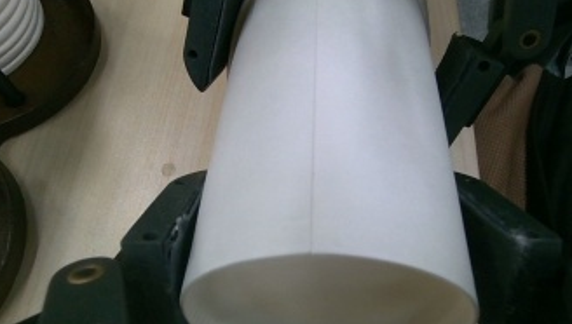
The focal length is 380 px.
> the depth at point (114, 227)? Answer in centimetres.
approximately 15.6 centimeters
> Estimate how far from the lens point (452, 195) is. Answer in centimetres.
approximately 6.6 centimeters
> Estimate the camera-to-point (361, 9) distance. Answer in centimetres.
approximately 7.9 centimeters
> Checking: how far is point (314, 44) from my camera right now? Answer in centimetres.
approximately 7.4 centimeters
